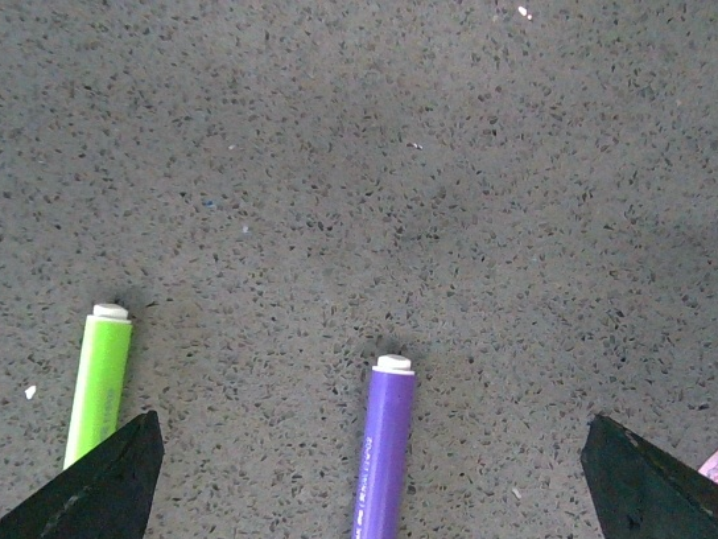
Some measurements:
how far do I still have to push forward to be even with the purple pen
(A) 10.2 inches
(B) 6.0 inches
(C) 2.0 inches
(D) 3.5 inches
(C) 2.0 inches
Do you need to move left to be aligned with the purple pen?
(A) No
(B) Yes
(A) No
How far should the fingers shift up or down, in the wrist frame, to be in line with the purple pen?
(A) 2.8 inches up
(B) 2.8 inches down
(B) 2.8 inches down
